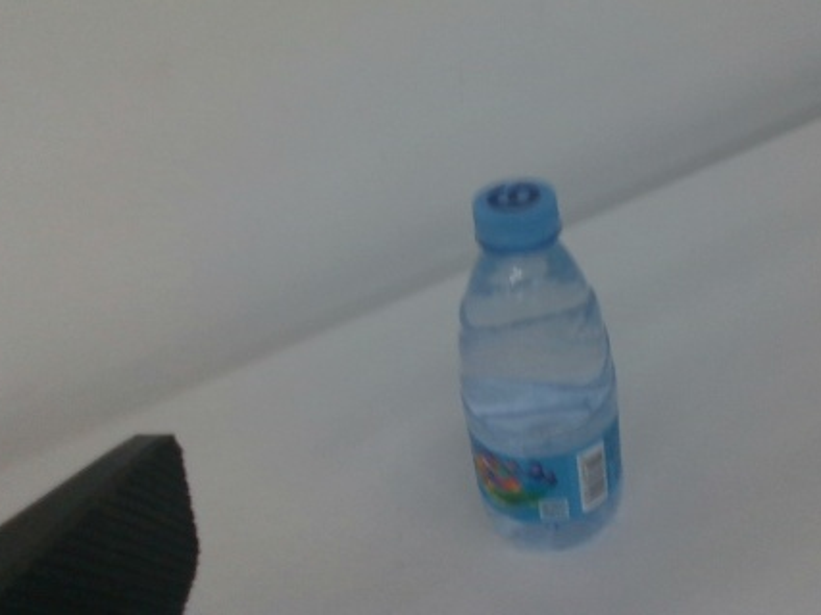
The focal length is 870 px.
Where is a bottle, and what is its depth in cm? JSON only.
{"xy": [539, 375], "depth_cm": 33.2}
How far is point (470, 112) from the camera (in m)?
0.59
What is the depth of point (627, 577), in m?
0.38
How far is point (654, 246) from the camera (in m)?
0.59
